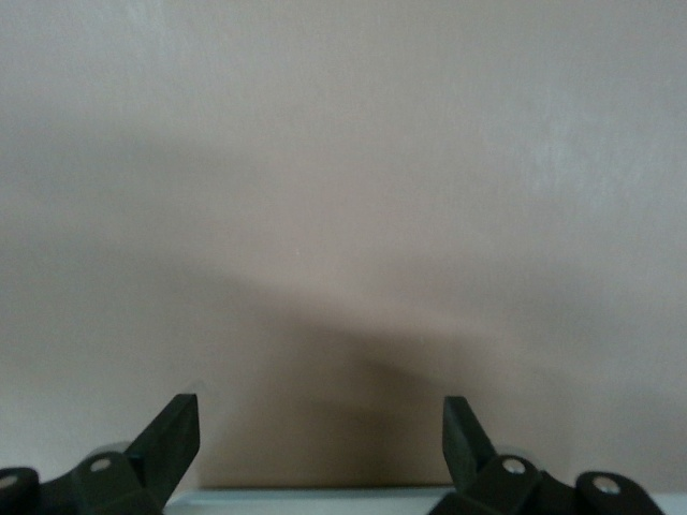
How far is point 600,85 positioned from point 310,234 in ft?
0.60

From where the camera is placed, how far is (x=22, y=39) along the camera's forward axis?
22.4 centimetres

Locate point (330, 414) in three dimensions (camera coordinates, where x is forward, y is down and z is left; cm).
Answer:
(28.2, 10.4, 1.1)

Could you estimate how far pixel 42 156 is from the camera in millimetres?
239

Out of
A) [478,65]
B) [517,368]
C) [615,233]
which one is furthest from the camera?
[517,368]

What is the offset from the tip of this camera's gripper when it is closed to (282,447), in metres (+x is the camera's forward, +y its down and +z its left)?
(0.125, 0.067, 0.034)

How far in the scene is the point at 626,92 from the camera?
0.23m

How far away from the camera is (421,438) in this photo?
28.7cm

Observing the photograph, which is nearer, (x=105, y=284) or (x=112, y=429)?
(x=105, y=284)

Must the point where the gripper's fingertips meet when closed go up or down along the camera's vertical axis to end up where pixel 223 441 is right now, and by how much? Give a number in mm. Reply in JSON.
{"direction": "down", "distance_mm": 63}

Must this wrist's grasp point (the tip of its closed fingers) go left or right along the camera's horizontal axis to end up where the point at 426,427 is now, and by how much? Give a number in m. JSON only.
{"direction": "right", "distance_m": 0.065}

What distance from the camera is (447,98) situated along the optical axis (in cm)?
23.1

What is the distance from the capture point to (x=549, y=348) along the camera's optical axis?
0.27 metres

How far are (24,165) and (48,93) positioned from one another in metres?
0.04

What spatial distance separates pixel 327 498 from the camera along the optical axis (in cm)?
28.5

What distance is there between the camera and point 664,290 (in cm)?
26.0

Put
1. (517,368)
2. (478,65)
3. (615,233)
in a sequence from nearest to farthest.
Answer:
(478,65) → (615,233) → (517,368)

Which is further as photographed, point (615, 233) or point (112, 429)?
point (112, 429)

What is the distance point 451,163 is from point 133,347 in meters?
0.23

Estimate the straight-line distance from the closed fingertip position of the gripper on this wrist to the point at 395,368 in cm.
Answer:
11.7

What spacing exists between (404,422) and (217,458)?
0.439ft

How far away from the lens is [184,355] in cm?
27.1

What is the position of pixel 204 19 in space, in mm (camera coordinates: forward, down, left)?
(221, -130, 76)

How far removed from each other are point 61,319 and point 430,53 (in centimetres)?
27.7

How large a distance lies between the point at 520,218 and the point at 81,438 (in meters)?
0.33

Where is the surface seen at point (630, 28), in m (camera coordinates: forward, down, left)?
(0.222, -0.126, -0.153)
